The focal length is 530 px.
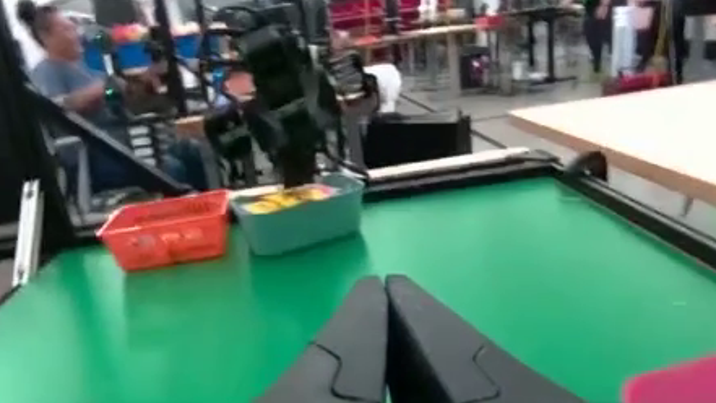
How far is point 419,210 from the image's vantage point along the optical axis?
29.87 inches

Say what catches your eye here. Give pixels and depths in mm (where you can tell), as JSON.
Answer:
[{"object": "orange bin", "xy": [169, 238], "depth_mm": 672}, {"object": "small pale bin", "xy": [304, 225], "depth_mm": 660}, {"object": "seated person", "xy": [54, 67]}]

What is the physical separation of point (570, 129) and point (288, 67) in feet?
2.076

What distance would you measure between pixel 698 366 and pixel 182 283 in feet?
1.692

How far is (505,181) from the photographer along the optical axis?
83.3 cm

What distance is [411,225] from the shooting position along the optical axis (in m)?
0.704

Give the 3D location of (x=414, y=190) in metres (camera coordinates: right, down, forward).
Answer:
(0.087, -0.016, 0.829)

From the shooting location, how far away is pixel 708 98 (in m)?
1.105

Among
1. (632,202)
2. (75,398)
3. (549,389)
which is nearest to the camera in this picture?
(549,389)

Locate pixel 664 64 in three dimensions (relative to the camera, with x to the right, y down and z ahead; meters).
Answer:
(2.353, -1.052, 4.212)

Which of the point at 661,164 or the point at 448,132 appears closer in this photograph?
the point at 661,164

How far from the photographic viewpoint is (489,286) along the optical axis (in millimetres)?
509

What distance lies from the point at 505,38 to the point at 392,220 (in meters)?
4.734

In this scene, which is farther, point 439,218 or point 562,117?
point 562,117

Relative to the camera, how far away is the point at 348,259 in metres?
0.622

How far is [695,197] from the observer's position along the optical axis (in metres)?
0.663

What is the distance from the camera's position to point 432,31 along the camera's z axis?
16.172ft

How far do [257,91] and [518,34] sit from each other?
193.91 inches
